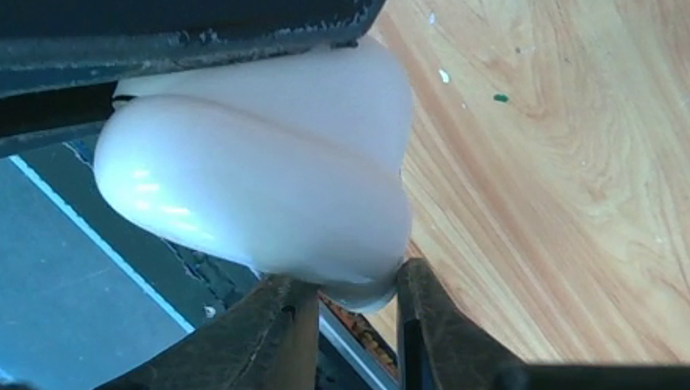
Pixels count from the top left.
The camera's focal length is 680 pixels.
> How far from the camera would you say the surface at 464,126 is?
295 mm
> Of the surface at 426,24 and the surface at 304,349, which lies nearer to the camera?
the surface at 304,349
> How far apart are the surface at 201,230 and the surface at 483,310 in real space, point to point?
292 mm
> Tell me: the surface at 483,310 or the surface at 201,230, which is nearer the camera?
the surface at 201,230
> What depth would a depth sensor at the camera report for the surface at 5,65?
93 mm
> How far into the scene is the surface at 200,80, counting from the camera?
110 mm
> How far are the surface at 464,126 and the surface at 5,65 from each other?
225 mm
